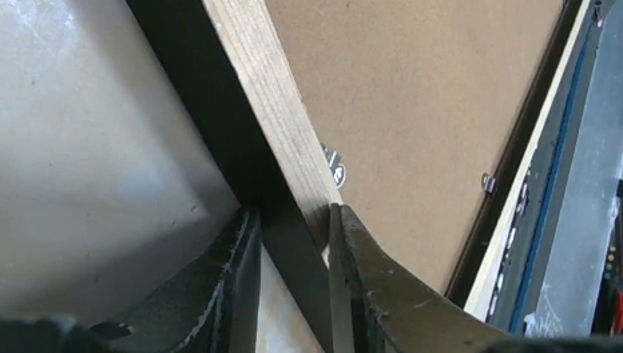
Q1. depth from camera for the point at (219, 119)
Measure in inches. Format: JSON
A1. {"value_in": 5.0}

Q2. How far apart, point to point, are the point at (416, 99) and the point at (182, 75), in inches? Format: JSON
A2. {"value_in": 4.9}

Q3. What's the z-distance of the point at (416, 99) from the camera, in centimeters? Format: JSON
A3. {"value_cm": 22.5}

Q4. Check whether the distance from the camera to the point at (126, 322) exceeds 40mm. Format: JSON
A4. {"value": true}

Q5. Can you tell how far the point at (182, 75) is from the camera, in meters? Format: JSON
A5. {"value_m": 0.120}

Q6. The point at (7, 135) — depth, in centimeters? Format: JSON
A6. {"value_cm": 9.6}

